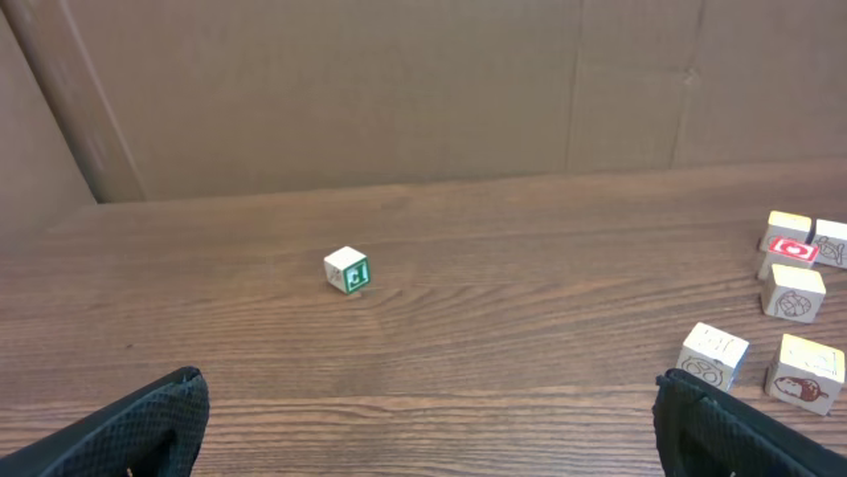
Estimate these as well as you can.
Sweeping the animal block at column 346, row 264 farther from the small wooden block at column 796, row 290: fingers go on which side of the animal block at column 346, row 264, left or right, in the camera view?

Right

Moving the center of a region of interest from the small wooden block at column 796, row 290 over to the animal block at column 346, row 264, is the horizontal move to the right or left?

Left

